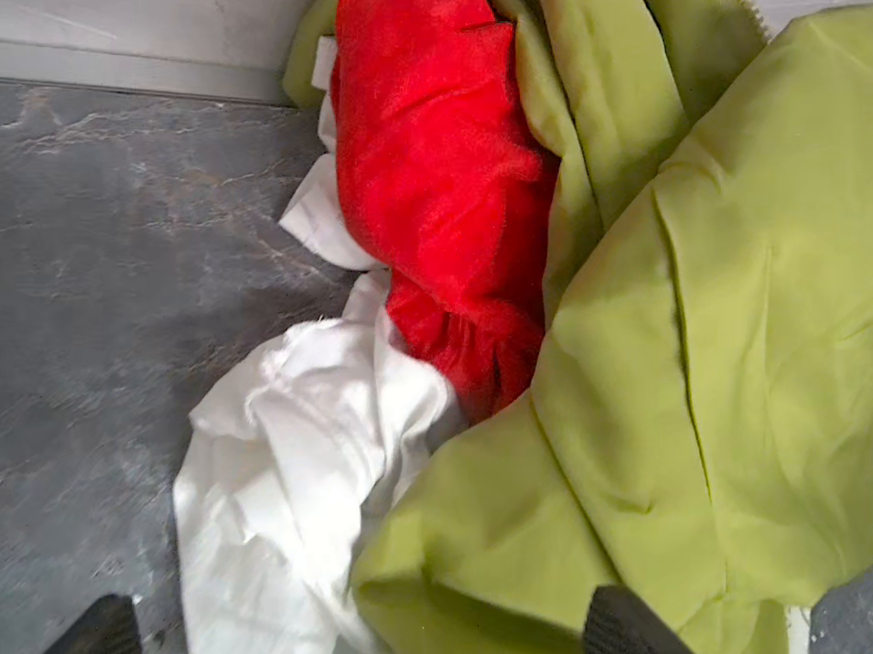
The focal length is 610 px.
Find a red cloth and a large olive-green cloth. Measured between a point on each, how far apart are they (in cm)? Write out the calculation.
Red cloth: pixel (442, 165), depth ≈ 20.8 cm
Large olive-green cloth: pixel (765, 409), depth ≈ 20.9 cm
Difference across the image ≈ 13.5 cm
Depth difference = 20.9 - 20.8 = 0.1 cm
Distance = sqrt(difference across the image^2 + depth difference^2) = sqrt(13.5^2 + 0.1^2) = 13.5 cm
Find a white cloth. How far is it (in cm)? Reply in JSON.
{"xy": [320, 423], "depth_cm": 20.7}
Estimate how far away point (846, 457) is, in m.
0.249
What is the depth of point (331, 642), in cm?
18.2
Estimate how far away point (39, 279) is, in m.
0.225
